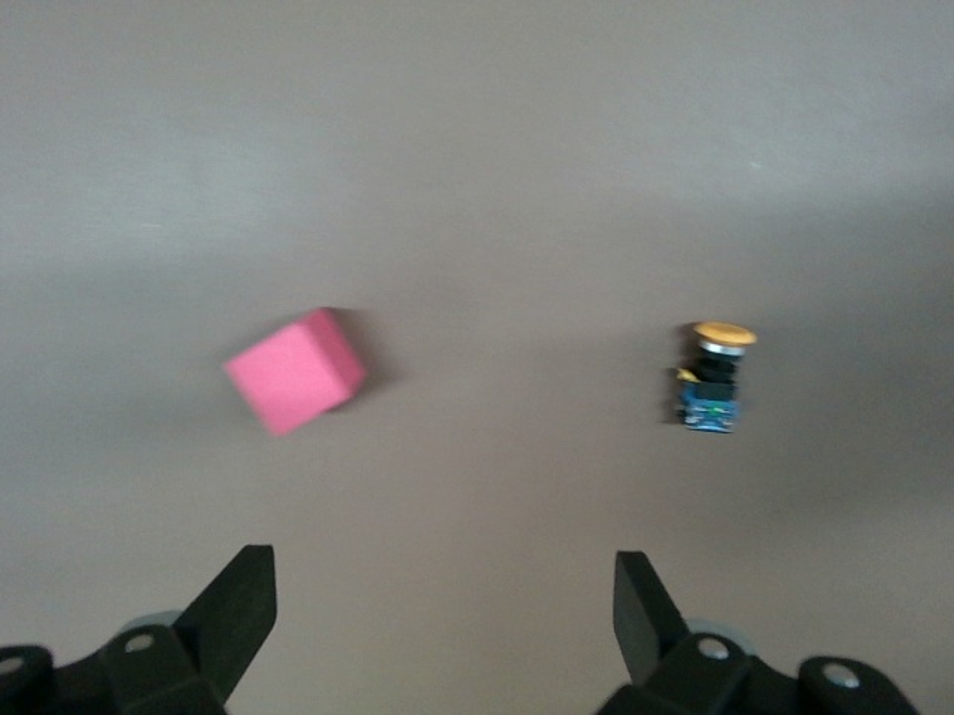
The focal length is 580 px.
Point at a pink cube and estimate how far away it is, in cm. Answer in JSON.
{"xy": [294, 371], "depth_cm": 37.8}
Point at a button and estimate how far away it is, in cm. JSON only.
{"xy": [713, 374], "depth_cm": 41.6}
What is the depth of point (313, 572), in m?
0.49
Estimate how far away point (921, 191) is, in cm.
40.8
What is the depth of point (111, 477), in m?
0.46
